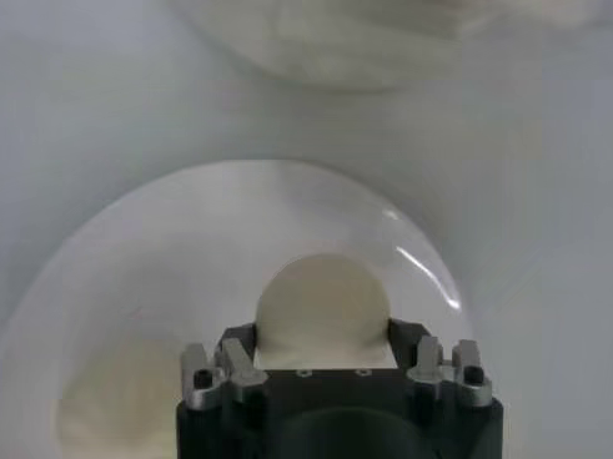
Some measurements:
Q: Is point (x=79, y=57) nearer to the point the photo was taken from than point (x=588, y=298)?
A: Yes.
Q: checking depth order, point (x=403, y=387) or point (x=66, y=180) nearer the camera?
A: Point (x=403, y=387).
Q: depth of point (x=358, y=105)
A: 32.6 cm.
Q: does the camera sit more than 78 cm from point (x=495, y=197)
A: No.
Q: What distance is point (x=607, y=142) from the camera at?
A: 39.0 cm.
